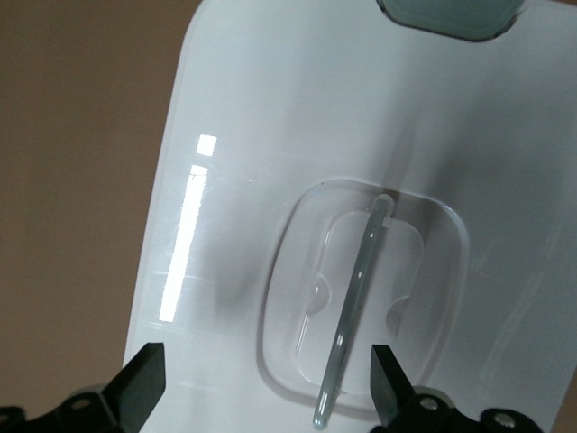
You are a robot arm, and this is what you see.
the spot at pixel (x=164, y=234) distance from lens	19 cm
the spot at pixel (x=77, y=366) distance from lens	37 cm
the spot at pixel (x=380, y=107) distance from lens	18 cm
the spot at pixel (x=187, y=228) distance from lens	19 cm
the spot at pixel (x=249, y=201) distance from lens	19 cm
the spot at pixel (x=70, y=41) distance from lens	29 cm
camera depth of the spot at pixel (x=419, y=143)	18 cm
